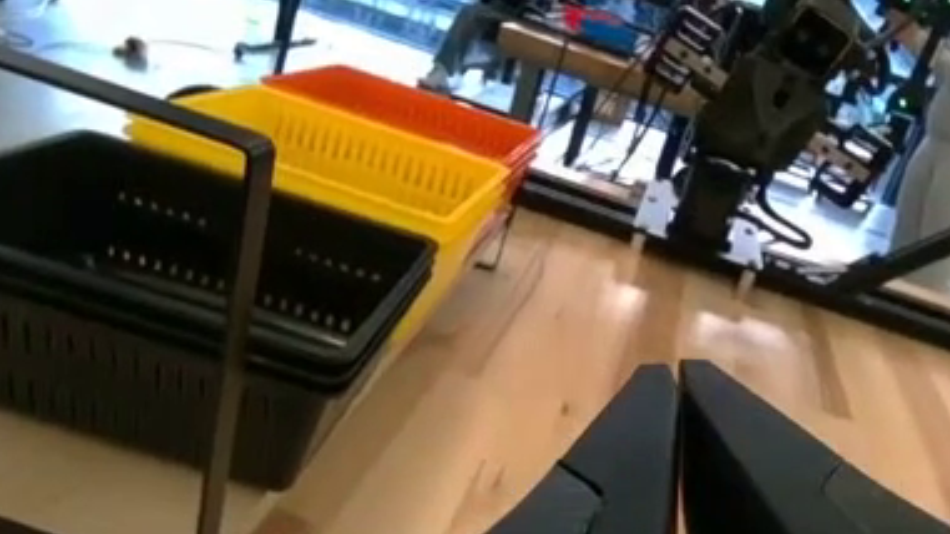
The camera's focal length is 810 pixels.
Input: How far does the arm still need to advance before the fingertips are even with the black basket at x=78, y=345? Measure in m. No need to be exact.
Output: Roughly 0.12 m.
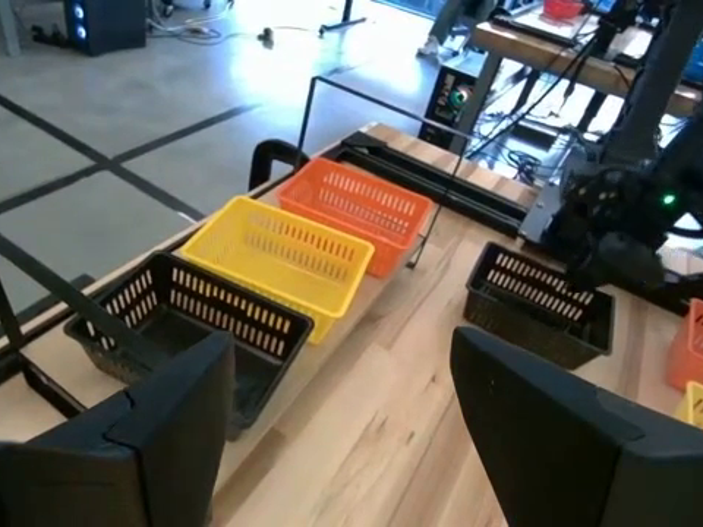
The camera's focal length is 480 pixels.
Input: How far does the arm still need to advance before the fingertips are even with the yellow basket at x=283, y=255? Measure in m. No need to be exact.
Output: Roughly 0.38 m.
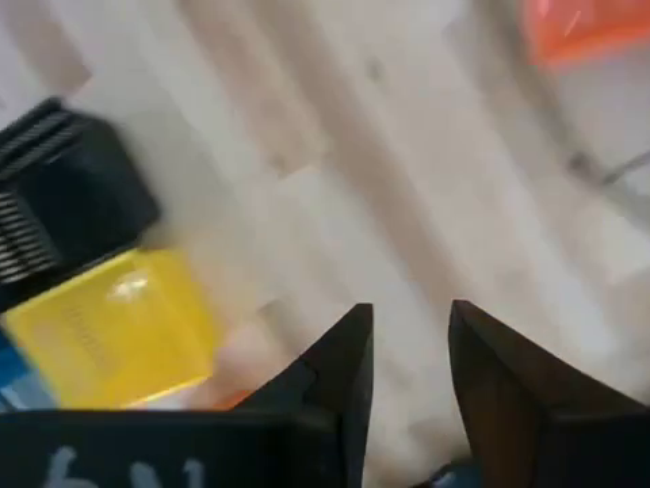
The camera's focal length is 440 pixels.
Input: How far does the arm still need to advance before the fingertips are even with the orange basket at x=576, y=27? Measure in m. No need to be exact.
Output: Roughly 0.19 m.
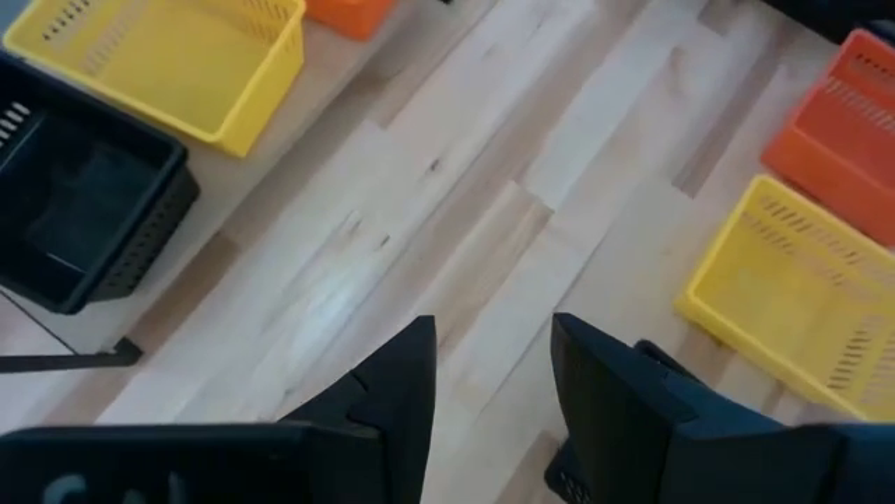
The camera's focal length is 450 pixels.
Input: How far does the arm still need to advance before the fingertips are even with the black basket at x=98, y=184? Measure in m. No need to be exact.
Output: Roughly 0.21 m.
